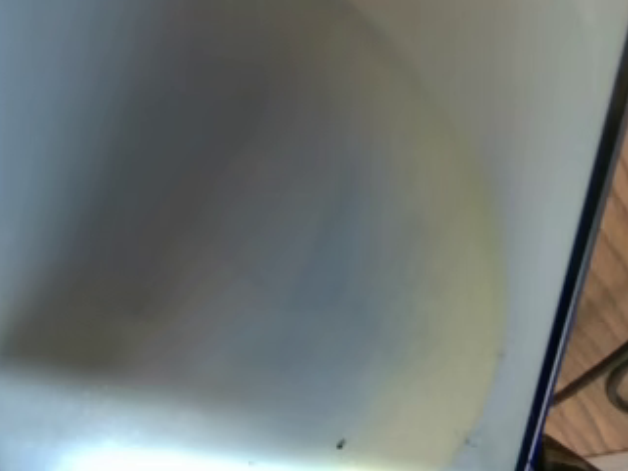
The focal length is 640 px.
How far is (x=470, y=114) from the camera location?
0.066 m

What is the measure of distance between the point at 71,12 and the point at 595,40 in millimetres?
51

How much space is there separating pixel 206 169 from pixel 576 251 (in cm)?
4.2

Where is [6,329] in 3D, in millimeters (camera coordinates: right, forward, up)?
(-38, 75, -12)

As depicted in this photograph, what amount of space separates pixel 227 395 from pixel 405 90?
0.043 metres

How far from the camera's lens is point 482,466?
0.085 metres

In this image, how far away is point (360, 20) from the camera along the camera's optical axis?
2.44 inches

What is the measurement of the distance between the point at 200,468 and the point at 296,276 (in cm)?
3.2

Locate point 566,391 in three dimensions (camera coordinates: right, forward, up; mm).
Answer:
(124, 322, -77)

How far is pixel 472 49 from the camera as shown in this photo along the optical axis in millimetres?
63

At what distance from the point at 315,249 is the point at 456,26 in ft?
0.090

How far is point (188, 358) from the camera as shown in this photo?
78 mm

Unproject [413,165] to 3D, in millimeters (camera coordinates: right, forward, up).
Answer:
(10, 68, 7)

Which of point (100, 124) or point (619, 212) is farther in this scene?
point (619, 212)

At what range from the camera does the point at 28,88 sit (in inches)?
2.49

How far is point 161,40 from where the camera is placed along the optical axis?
0.203ft

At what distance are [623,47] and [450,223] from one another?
24 mm

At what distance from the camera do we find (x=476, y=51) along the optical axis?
63 mm

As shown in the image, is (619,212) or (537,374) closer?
(537,374)

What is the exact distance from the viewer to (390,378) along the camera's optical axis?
7.9 centimetres
